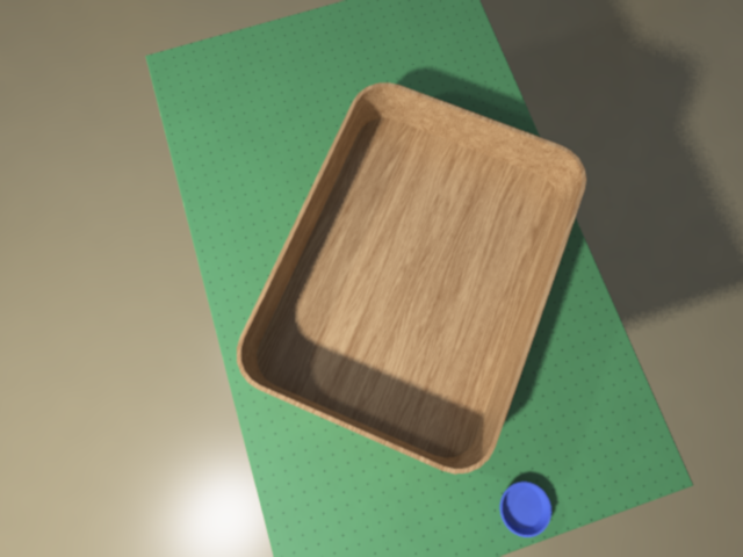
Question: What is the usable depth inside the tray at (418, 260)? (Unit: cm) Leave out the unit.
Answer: 7.4

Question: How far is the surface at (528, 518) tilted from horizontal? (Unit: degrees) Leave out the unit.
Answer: 0

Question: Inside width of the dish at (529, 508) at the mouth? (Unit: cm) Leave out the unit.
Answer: 5.4

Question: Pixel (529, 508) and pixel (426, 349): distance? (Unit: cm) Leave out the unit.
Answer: 21.9

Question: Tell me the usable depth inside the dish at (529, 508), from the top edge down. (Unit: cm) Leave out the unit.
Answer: 1.2

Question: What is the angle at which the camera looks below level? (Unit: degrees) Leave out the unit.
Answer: 78

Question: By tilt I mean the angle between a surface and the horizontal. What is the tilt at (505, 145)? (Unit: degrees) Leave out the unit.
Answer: 90

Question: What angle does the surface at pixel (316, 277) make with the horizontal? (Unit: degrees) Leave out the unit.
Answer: 0

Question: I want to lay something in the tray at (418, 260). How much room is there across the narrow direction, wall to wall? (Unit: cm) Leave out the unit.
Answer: 29.1

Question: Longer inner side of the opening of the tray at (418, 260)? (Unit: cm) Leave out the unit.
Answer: 39.3

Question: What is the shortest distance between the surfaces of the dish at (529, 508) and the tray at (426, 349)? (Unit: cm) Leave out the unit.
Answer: 5.5

